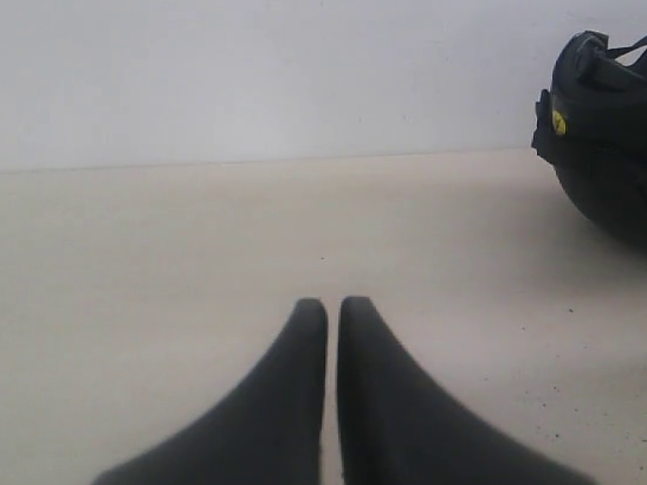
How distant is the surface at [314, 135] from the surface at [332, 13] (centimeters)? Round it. 14
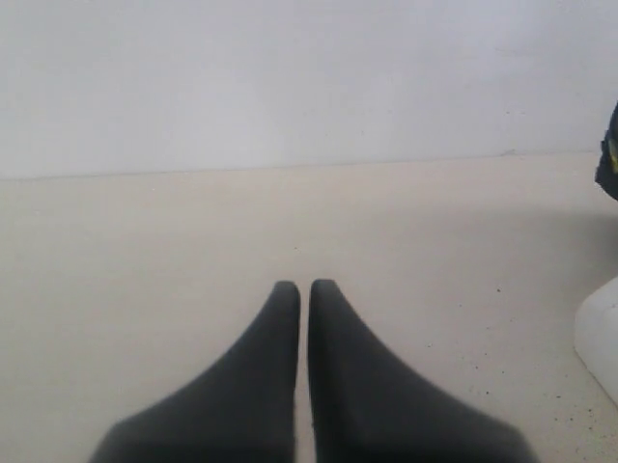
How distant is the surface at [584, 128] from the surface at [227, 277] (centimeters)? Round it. 58
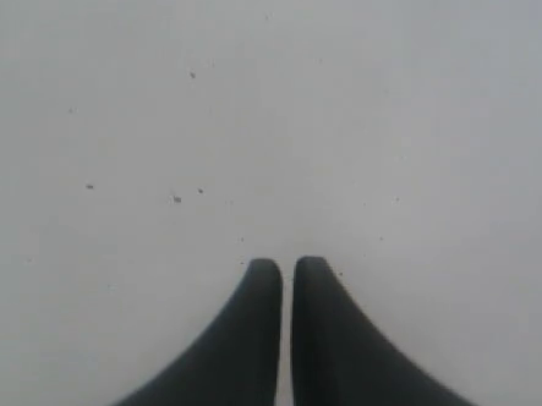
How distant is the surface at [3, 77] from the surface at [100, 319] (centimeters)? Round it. 28
